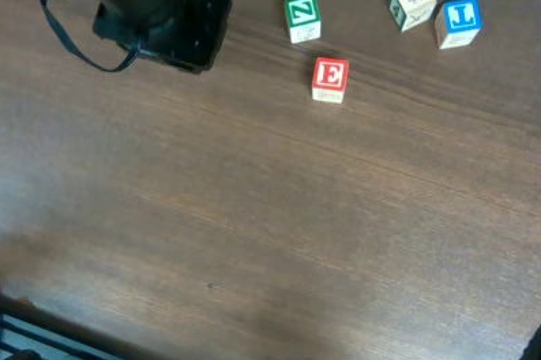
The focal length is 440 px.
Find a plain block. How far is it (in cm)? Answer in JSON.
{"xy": [412, 0], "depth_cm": 41.2}
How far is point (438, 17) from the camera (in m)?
0.425
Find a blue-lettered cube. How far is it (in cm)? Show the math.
Position in the image: (457, 21)
Edges: (454, 2), (461, 45)
Apparent size = sqrt((461 - 454)^2 + (45 - 2)^2) = 44 px
Real size: about 3.9 cm
Distance = focal length * real size / apparent size = 440 * 3.9 / 44 = 39.0 cm
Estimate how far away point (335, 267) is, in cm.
42.3
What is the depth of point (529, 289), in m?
0.402
